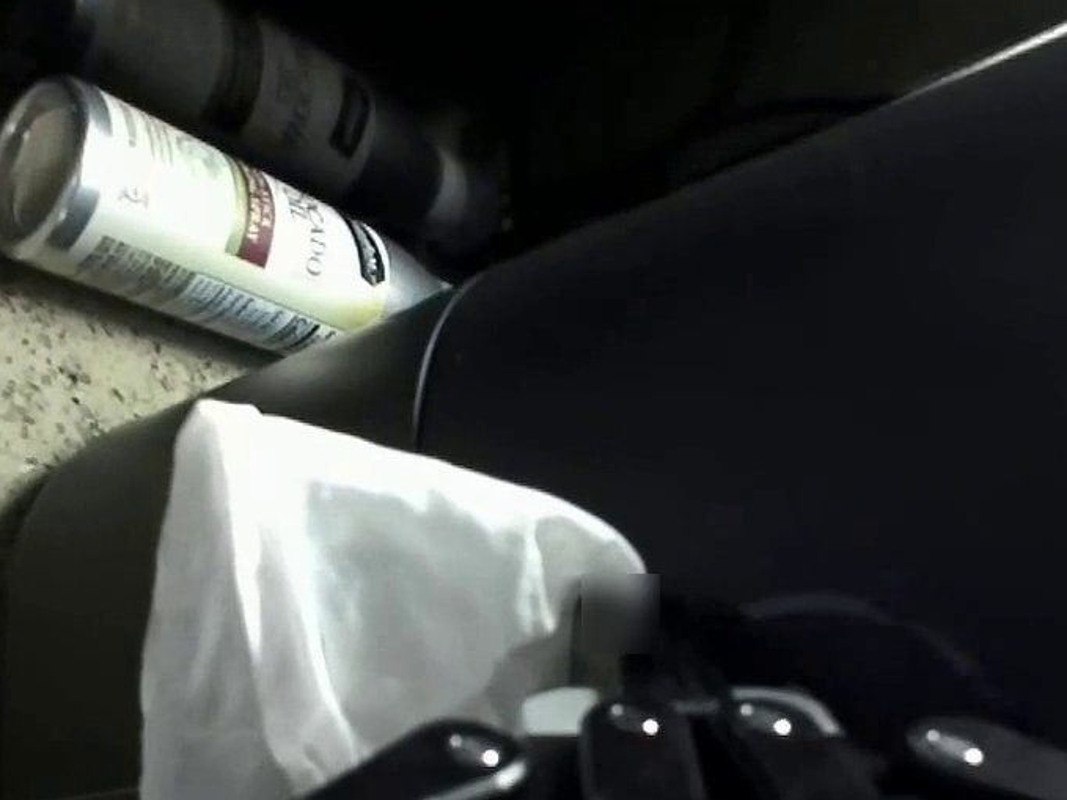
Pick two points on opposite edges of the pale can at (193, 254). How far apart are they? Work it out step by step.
True size: about 5.2 cm
Opposite edges: (164, 314), (240, 162)
Apparent size = sqrt((240 - 164)^2 + (314 - 162)^2) = 170 px
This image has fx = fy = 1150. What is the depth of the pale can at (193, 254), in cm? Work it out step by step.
Depth = focal length * true size / apparent size = 1150 * 5.2 / 170 = 35.2 cm
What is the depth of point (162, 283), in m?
0.34
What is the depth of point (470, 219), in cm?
46.6
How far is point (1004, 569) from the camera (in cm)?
14.9
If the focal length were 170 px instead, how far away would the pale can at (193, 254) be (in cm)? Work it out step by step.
Depth = focal length * true size / apparent size = 170 * 5.2 / 170 = 5.2 cm
